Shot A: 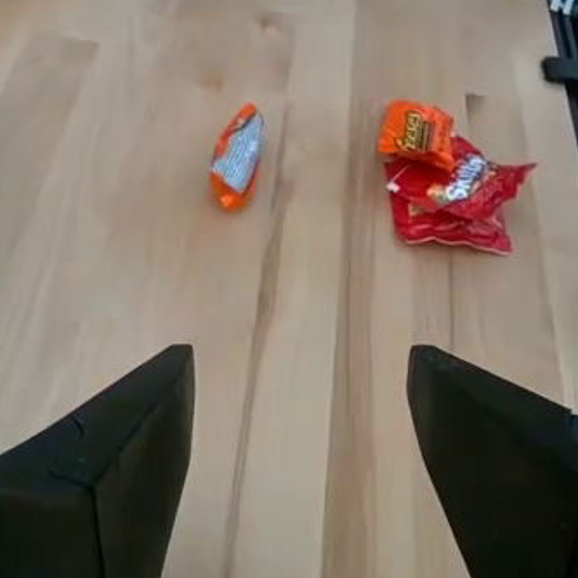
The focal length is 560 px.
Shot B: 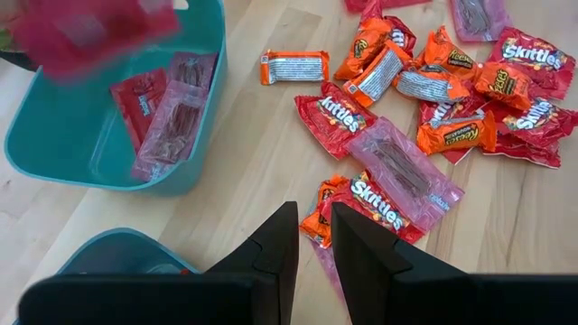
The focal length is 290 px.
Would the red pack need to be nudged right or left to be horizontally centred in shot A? Left.
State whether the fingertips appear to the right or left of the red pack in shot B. Left.
